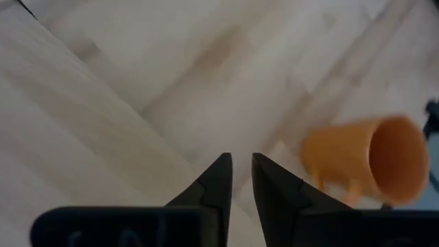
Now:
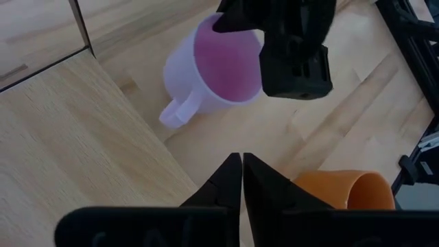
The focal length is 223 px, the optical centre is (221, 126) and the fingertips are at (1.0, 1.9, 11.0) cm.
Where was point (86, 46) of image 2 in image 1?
[13, 0]
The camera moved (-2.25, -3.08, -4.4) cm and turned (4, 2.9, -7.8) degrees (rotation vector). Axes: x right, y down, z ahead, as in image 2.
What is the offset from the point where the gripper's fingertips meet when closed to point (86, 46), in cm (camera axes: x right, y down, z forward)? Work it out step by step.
Same point in image 1: (13, 0)
Lens distortion: small
Without the rotation = (13, 0) rotated by (-4, -2.9, 7.8) degrees = (19, -13)
Disparity in x = 19 − 86 = -67 px
Pixels from centre = 19 − 221 = -202 px
Depth = (focal length × move right − pixels from centre × move ahead) ÷ disparity = (223 × (-2.25) − (-202) × (-4.4)) ÷ (-67) = (-501.75 − 888.8) ÷ (-67) = -1390.55 ÷ (-67) = 20.8 cm
Right of the camera = (x − centre x) × depth ÷ focal length = (86 − 221) × 20.8 ÷ 223 = -12.6 cm
Down from the camera = (y − centre y) × depth ÷ focal length = (46 − 126) × 20.8 ÷ 223 = -7.5 cm
Offset = (right, down, depth) − fingertips = (-12.6, -7.5, 20.8) − (1.0, 1.9, 11.0) = (-13.6, -9.4, 9.8) cm
Would closing now pinch that exact spot? no
